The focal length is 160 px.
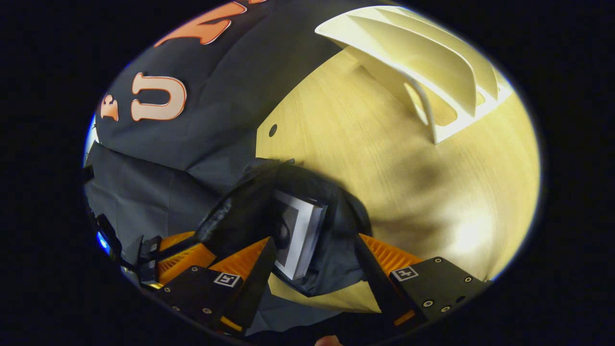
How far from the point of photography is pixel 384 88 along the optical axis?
0.233 m

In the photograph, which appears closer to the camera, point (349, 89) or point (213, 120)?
point (349, 89)

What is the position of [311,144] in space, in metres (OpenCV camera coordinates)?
(0.008, -0.089, 0.364)

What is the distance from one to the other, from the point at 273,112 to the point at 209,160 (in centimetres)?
47.3

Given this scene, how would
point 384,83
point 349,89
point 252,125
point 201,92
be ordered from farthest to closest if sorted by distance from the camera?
point 252,125 > point 201,92 > point 349,89 > point 384,83

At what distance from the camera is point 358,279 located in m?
0.185

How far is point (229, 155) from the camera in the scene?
76.9 centimetres

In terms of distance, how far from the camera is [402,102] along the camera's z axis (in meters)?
0.192

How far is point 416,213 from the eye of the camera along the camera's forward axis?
0.556 feet

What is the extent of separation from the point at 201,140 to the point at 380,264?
32.82 inches

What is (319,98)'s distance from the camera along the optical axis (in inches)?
15.03

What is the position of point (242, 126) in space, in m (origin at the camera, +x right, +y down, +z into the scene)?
(-0.306, -0.268, 0.637)

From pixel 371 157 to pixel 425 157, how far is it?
0.094 m

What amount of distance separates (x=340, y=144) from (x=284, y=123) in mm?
284

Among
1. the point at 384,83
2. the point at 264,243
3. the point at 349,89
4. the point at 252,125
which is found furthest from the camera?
the point at 252,125

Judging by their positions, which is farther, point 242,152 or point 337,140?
point 242,152

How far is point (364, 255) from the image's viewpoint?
10.6cm

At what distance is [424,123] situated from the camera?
6.75 inches

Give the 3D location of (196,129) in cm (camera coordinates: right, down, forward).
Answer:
(-51.0, -24.3, 54.0)

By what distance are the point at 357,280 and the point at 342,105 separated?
15.50 inches

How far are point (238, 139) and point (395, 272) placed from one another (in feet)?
2.699

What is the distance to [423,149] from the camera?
17.5 cm
